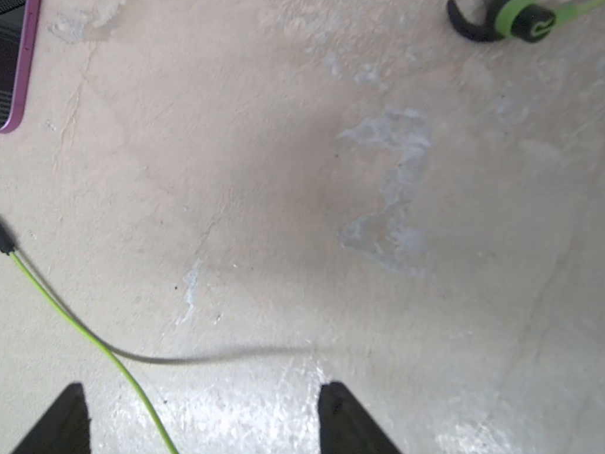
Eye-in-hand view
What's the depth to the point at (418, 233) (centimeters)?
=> 16.6 cm.
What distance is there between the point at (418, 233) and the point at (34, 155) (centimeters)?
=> 18.4 cm.
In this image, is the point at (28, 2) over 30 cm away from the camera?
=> No.
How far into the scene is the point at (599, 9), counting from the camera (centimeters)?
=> 15.8 cm.
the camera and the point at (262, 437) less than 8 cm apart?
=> No.
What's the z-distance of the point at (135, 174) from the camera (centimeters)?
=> 17.5 cm.
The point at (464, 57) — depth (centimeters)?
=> 16.2 cm.
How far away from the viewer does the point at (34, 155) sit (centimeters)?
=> 17.9 cm.
